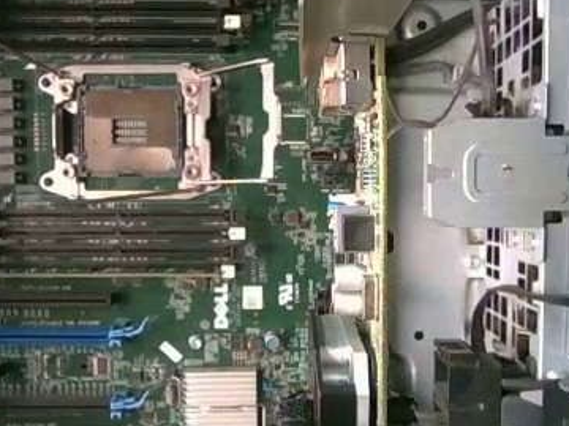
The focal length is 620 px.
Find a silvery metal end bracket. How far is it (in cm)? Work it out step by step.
Pixel: (497, 172)
Edges: (519, 120), (519, 227)
Apparent size = 227 − 120 = 107 px
Physical size ≈ 4.8 cm
Depth = focal length × physical size / apparent size = 620 × 4.8 / 107 = 27.8 cm
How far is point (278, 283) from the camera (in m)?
0.362
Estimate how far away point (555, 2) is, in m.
0.277
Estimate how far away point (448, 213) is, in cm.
28.0
